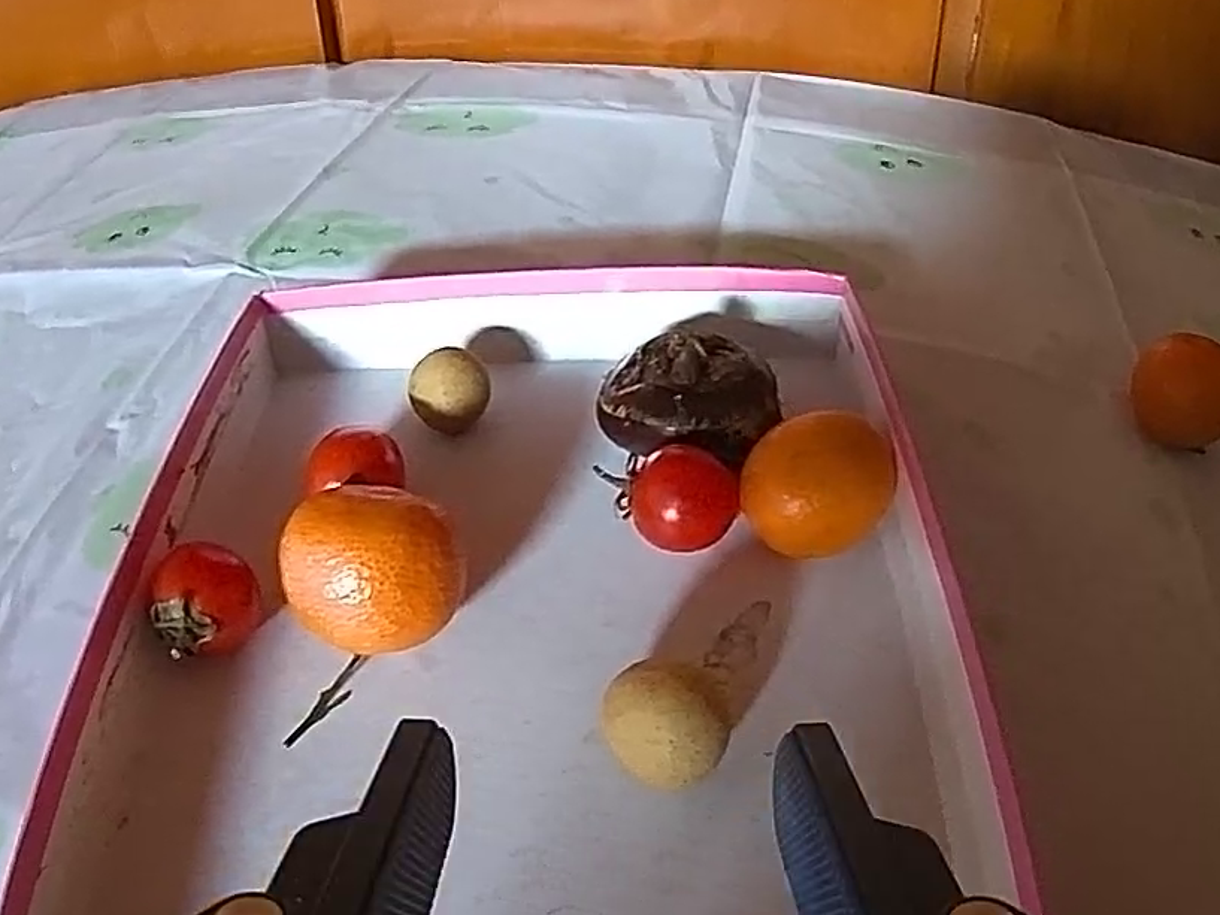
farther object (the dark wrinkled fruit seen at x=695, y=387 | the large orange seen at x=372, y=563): dark wrinkled fruit
